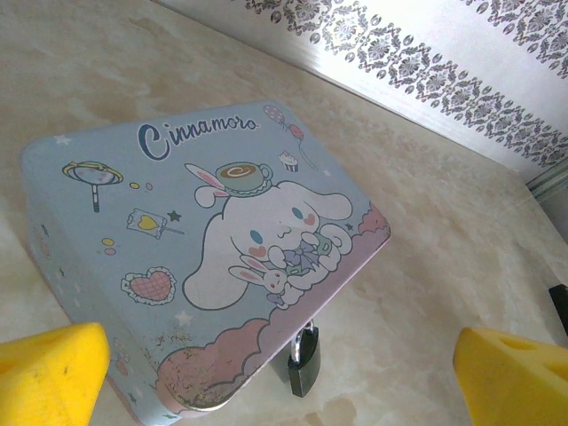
Hey, is the blue tin box located at (x=178, y=231) within 6.1 centimeters of your fingertips right now? Return JSON. -> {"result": false}
From the wrist camera's point of view, how high or low is the little padlock located at (x=303, y=364) relative to the gripper's aim in centimetres? Return JSON. Positive means up. -> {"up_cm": -9.0}
fingertips to the little padlock located at (x=303, y=364), forward component along the approach axis only in centimetres? Return JSON. -> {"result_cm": 7.1}
am i left of the little padlock located at (x=303, y=364)
Return JSON. -> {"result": true}
